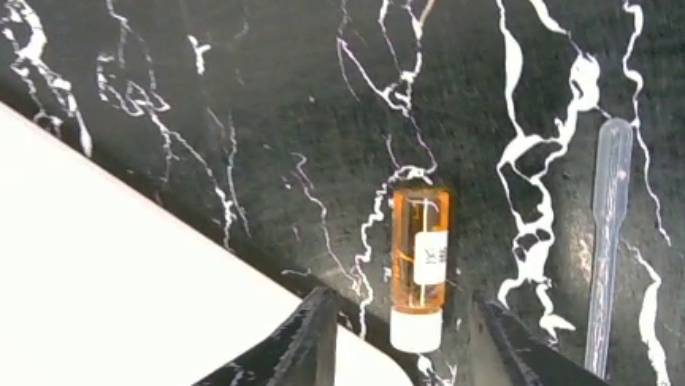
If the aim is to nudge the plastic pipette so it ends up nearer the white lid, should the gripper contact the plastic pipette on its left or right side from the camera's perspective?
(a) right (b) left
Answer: (a) right
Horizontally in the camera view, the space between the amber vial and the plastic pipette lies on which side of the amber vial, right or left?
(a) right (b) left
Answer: (a) right
